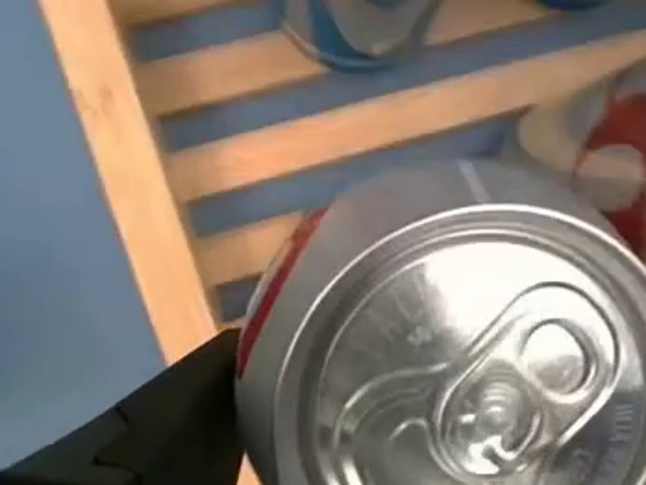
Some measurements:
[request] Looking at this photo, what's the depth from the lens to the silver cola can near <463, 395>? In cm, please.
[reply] 7.0 centimetres, roughly.
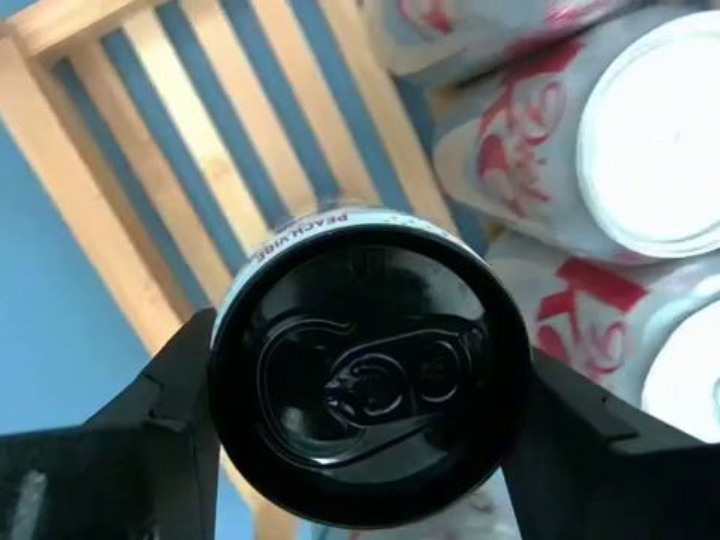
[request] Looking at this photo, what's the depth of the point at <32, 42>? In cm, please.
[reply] 18.2 centimetres, roughly.
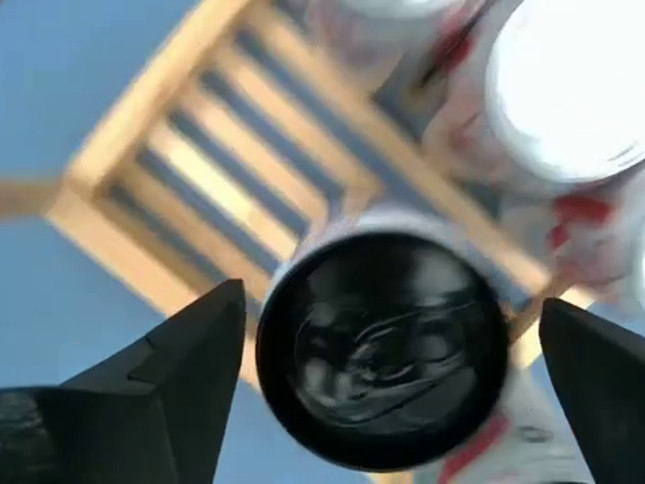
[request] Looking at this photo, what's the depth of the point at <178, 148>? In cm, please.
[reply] 23.4 centimetres, roughly.
